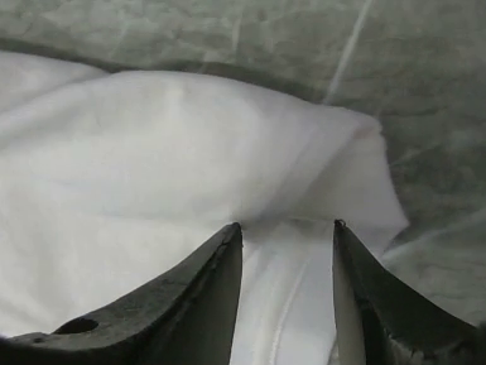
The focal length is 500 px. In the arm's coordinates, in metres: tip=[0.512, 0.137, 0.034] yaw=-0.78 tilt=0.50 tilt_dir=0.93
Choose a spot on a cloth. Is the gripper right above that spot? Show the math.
Cloth: pixel (53, 182)
Spot straight below the gripper: (288, 222)
Offset right in the image ≈ -0.072 m
Offset up in the image ≈ 0.015 m
Image right, in the arm's axes = (cos(yaw), sin(yaw)) = (cos(-0.78), sin(-0.78)) = (0.711, -0.703)
Image up, in the arm's axes = (-sin(yaw), cos(yaw)) = (0.703, 0.711)
Move = offset right × image right + offset up × image up = -0.072 × (0.711, -0.703) + 0.015 × (0.703, 0.711) = (-0.041, 0.061) m
Goal = tip + move = (0.512, 0.137) + (-0.041, 0.061) = (0.471, 0.198) m
Length of the move = √((-0.041)² + 0.061²) = 0.073 m
Lined up (within 0.02 m)? 0.073 ≥ 0.02, so no
